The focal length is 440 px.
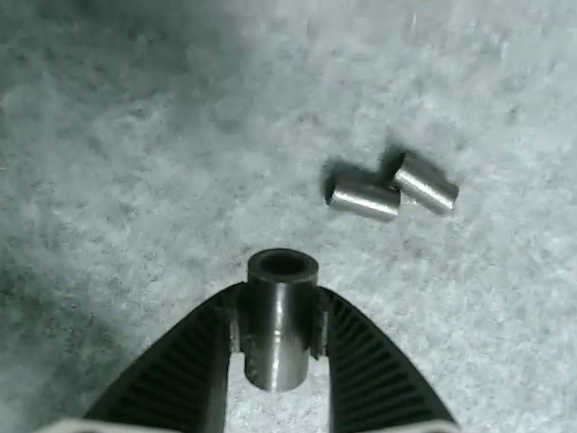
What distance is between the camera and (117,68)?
19.9 centimetres

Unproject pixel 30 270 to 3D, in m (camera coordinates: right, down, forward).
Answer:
(-0.116, 0.024, 0.203)

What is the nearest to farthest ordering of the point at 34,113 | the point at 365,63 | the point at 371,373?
the point at 371,373 < the point at 34,113 < the point at 365,63

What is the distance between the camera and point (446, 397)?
244 mm

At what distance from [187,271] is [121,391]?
0.133 m

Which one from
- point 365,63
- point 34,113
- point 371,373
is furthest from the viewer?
point 365,63

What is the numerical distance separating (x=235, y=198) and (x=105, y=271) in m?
0.069

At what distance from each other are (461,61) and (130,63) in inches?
6.39

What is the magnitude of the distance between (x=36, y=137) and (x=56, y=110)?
0.048 feet

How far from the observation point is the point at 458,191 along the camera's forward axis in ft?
0.726

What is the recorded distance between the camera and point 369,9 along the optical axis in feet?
0.704

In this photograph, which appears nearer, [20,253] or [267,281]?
[267,281]

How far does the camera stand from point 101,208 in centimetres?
20.4

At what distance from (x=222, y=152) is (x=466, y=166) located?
12.8 cm

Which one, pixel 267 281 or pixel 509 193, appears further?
pixel 509 193

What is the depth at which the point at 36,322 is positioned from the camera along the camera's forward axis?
206 mm

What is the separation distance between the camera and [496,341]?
0.803ft

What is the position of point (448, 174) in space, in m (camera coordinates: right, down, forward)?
(0.085, -0.022, 0.230)

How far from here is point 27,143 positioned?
0.644ft

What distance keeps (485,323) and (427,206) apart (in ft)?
0.250

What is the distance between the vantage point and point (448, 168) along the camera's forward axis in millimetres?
230

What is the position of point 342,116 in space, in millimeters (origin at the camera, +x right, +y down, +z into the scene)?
(27, -50, 218)

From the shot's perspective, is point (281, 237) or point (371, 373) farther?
point (281, 237)
